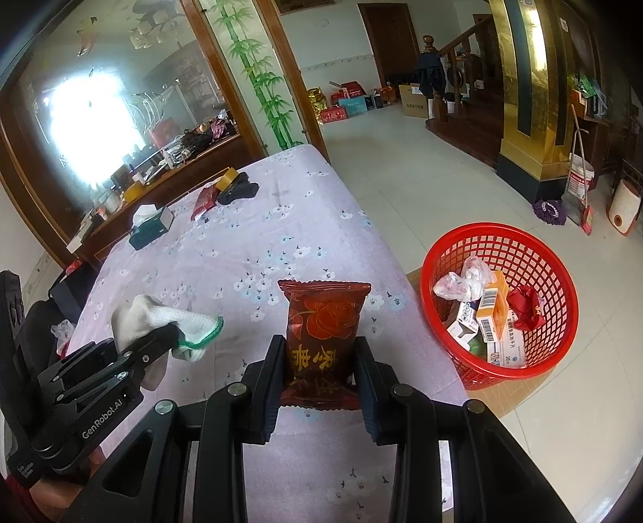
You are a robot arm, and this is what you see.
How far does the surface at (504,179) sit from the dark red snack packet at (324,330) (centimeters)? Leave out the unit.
216.6
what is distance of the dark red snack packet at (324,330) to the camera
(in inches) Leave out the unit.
4.2
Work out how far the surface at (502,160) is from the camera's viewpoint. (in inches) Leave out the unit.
53.8
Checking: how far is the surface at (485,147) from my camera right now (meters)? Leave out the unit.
1.647
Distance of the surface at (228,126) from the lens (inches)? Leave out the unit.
32.0
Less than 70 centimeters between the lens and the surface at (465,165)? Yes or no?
No.
